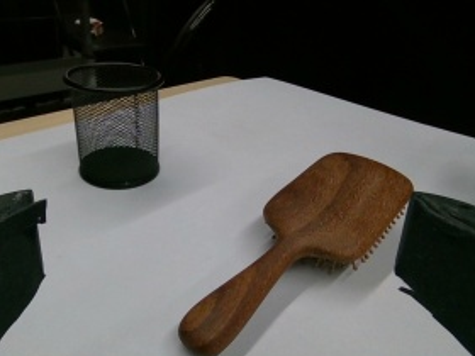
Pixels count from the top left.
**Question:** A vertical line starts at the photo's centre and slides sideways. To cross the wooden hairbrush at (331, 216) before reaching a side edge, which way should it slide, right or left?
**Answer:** right

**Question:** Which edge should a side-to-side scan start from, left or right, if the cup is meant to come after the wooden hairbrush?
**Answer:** right

